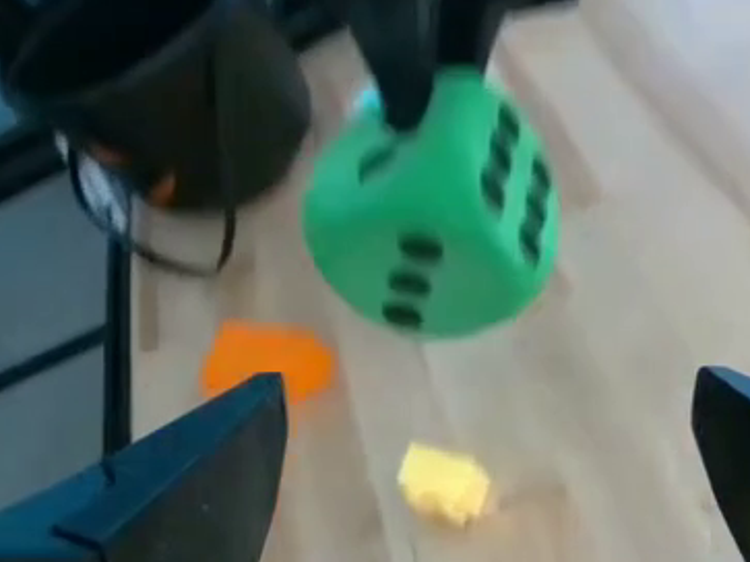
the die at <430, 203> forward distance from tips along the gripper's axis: 0.13 m
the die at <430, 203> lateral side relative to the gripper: Left
